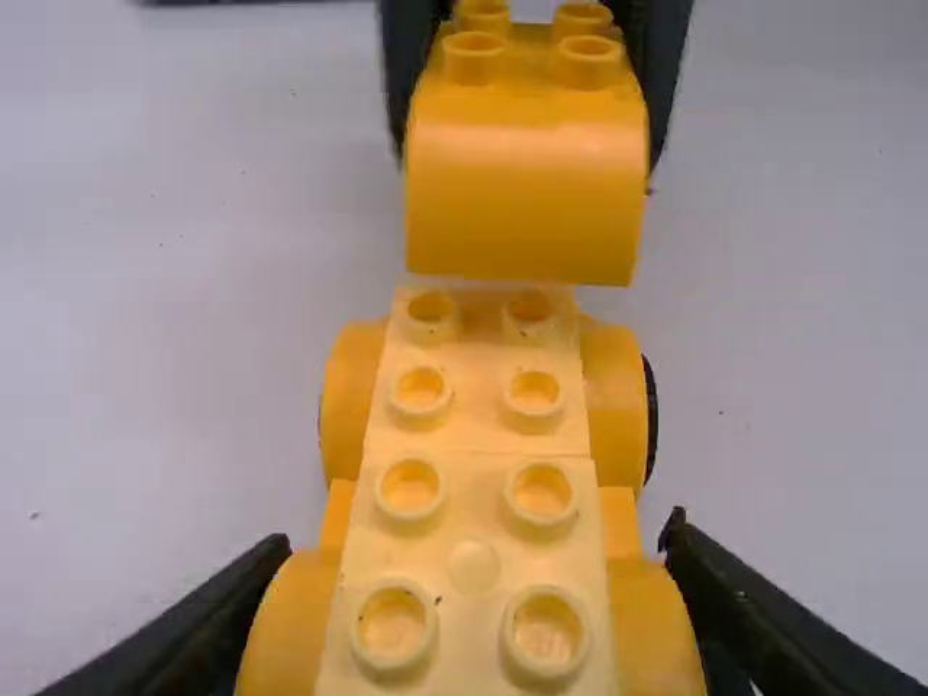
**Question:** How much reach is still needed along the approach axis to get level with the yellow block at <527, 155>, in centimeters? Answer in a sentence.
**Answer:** Ignoring sideways offset, the yellow block at <527, 155> is ahead of the fingertips along the gripper's pointing direction by 0.7 cm.

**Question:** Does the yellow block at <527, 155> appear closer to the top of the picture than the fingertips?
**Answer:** Yes.

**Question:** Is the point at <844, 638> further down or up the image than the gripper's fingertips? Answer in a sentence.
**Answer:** The point at <844, 638> is further down in the image.

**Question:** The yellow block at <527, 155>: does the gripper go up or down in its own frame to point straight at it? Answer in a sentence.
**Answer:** For pointing at the yellow block at <527, 155>, the required vertical shift in gripper coordinates is up.

